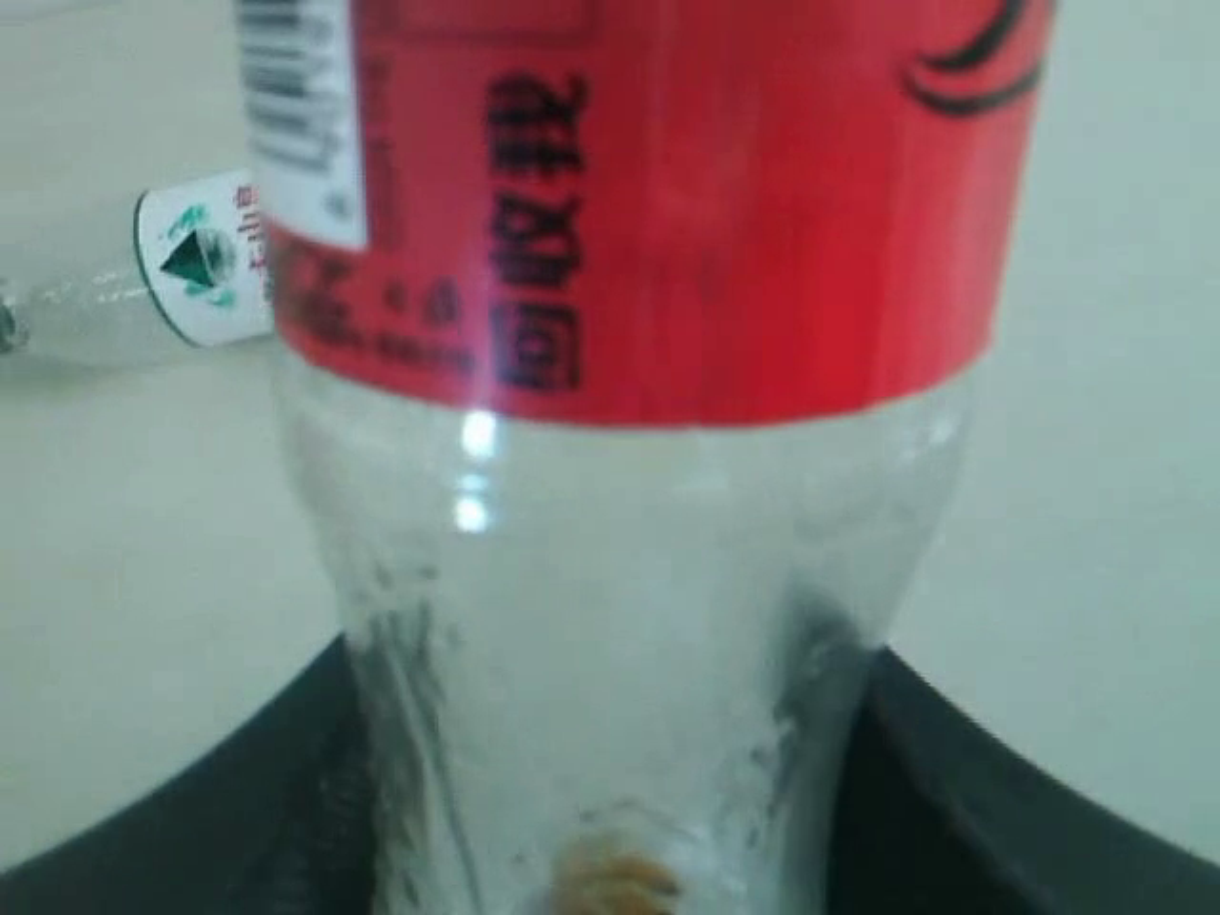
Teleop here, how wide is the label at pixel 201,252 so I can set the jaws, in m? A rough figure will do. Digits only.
0.04
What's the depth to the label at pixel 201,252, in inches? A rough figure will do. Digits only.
13
